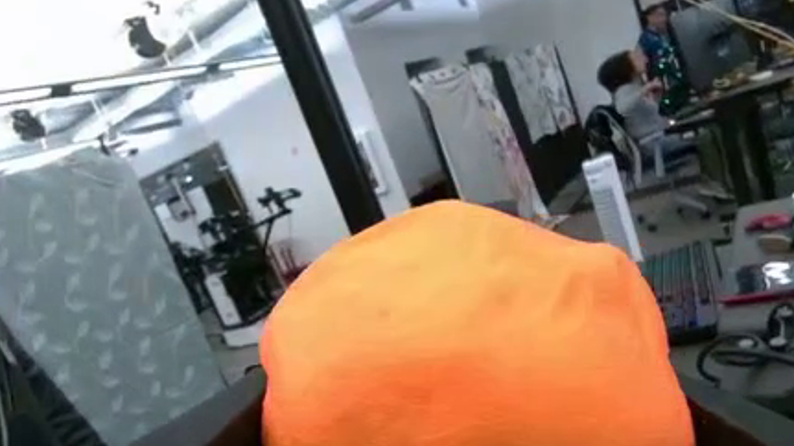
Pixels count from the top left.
Input: What is the separation between the fingertips and the orange fruit? Measure in millimeters.
Output: 32
